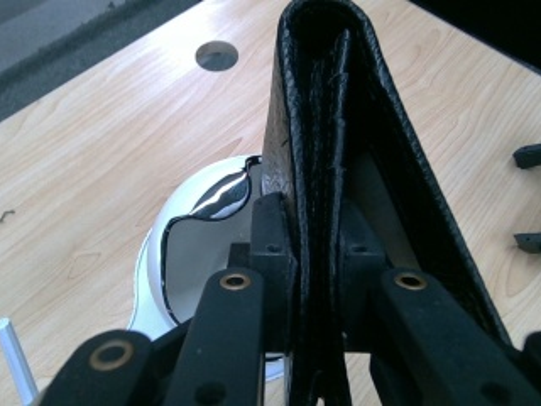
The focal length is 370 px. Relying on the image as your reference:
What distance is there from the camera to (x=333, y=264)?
0.262 ft

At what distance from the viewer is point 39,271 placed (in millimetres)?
300

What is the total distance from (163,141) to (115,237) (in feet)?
0.35

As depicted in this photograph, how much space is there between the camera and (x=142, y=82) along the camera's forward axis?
0.40 m

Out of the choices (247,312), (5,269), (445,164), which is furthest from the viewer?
(445,164)

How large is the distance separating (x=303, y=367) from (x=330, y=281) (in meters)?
0.02

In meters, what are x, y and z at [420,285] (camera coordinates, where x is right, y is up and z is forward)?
(0.029, -0.016, 0.073)

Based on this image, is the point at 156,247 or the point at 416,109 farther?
the point at 416,109

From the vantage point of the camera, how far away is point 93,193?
13.15 inches

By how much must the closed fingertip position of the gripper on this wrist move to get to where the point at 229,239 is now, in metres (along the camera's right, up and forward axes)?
(-0.032, -0.013, 0.098)

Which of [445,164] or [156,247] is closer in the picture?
[156,247]

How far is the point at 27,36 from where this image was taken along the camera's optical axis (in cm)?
124.9

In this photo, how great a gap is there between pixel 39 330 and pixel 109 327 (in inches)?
2.11

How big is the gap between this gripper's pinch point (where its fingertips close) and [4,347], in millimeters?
171

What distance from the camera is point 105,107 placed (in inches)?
14.87

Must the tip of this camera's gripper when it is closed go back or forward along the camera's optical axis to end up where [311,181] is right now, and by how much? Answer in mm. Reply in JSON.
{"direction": "back", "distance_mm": 25}

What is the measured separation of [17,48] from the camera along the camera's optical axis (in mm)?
1223

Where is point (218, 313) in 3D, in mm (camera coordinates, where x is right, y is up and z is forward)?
(-9, -20, 65)

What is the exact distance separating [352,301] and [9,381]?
0.983 ft

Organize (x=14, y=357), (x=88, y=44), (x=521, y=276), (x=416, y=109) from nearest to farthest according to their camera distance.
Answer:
1. (x=14, y=357)
2. (x=521, y=276)
3. (x=416, y=109)
4. (x=88, y=44)

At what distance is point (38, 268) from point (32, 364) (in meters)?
0.08

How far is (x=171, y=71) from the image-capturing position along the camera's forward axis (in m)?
0.40

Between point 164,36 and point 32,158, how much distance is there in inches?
7.95

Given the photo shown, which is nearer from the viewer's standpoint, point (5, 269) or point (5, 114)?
point (5, 269)

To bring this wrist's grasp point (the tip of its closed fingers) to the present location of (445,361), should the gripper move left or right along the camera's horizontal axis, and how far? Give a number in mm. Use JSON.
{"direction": "right", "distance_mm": 18}

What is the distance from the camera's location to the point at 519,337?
0.30 meters

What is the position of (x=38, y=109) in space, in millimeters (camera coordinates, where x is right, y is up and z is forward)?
(-241, 97, 373)
